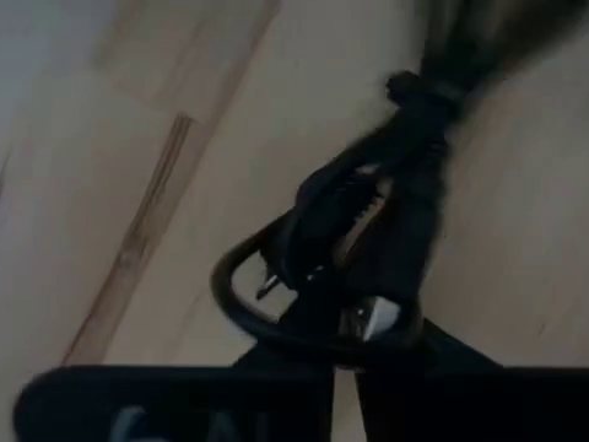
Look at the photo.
Between the spot at (x=79, y=333) and the spot at (x=36, y=421), the one lying at greater depth is the spot at (x=79, y=333).
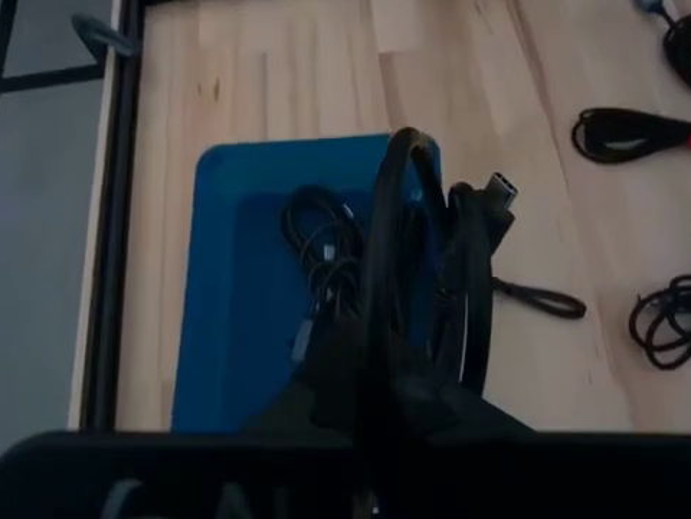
Between the spot at (x=660, y=59) and the spot at (x=22, y=284), the one lying at greater depth is the spot at (x=22, y=284).
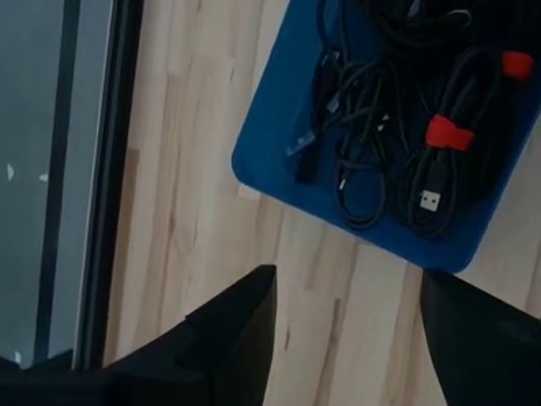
Between the spot at (x=365, y=123) and the spot at (x=60, y=132), the one lying at greater depth is the spot at (x=60, y=132).
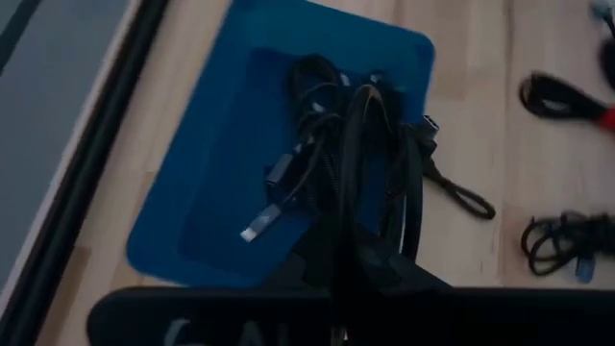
Between the spot at (x=345, y=238) and the spot at (x=595, y=153), the one lying at greater depth is the spot at (x=595, y=153).
